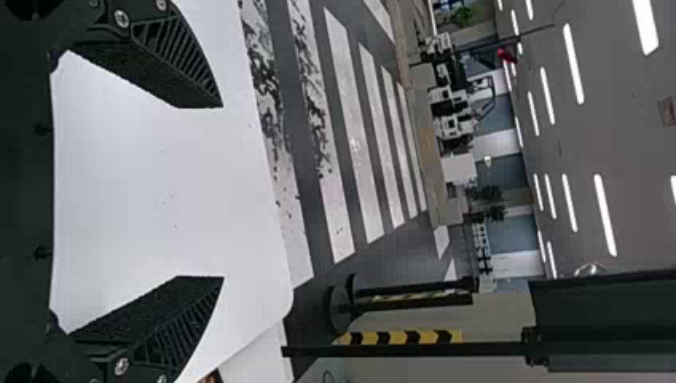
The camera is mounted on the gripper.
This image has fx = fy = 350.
point (501, 50) vs point (590, 319) farther: point (501, 50)
farther from camera (point (177, 257) vs point (399, 88)): point (399, 88)
closest between point (536, 146) and point (300, 310): point (300, 310)
